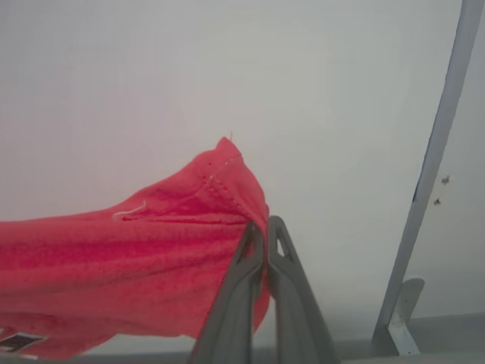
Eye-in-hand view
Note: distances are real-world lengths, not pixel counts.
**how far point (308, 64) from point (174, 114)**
13.5 cm.

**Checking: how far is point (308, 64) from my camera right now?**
22.5 cm.

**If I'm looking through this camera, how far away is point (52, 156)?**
26.8 cm.

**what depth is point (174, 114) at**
24.7 cm.

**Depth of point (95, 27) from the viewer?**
22.3 cm.

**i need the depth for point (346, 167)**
27.2 cm.

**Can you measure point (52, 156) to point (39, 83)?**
7.2 cm.

